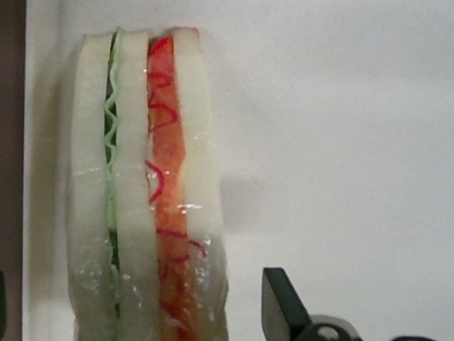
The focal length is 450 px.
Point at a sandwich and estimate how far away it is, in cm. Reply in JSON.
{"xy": [149, 217], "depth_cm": 14.1}
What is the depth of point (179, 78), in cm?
16.7
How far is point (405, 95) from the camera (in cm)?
20.6
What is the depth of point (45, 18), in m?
0.173
